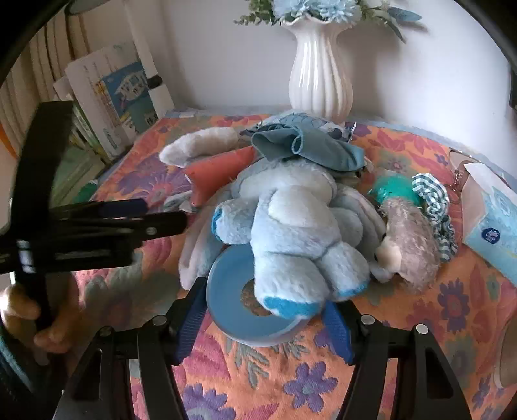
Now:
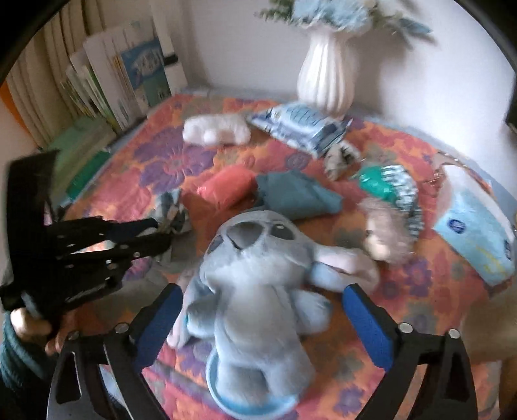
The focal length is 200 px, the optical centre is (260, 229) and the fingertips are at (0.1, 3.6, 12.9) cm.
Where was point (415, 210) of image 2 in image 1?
[447, 223]
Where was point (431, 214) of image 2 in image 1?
[459, 225]
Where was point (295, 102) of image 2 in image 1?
[290, 110]
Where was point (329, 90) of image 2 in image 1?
[325, 93]
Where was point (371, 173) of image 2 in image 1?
[390, 184]
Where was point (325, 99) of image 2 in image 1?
[322, 103]
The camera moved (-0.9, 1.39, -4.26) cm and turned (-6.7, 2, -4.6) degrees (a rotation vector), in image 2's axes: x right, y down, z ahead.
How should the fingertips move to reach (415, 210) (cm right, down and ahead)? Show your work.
Same point in image 1: (447, 223)
Lens distortion: too large to triangulate
Depth ≈ 14.0 cm
Right of the camera ≈ 13.9 cm
Down from the camera ≈ -1.7 cm
Offset = (right, down, depth) - fingertips = (13.9, -1.7, 14.0) - (0.1, 3.6, 12.9) = (13.8, -5.3, 1.1) cm
Between the fingers? no
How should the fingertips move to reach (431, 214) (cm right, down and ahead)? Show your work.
Same point in image 1: (459, 225)
Lens distortion: too large to triangulate
Depth ≈ 17.2 cm
Right of the camera ≈ 20.3 cm
Down from the camera ≈ -1.8 cm
Offset = (right, down, depth) - fingertips = (20.3, -1.8, 17.2) - (0.1, 3.6, 12.9) = (20.2, -5.4, 4.3) cm
Between the fingers? no
